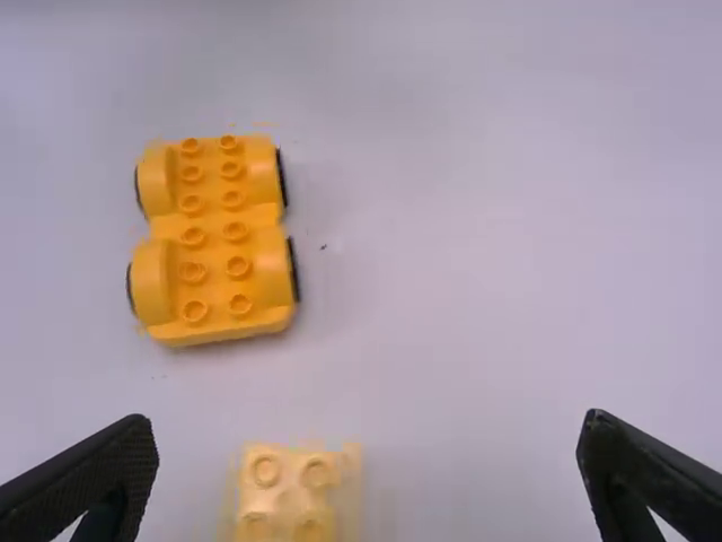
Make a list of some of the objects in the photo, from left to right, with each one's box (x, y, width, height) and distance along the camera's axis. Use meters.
1. yellow toy car base: [126, 136, 172, 210], 0.168 m
2. yellow toy car base: [219, 444, 142, 98], 0.134 m

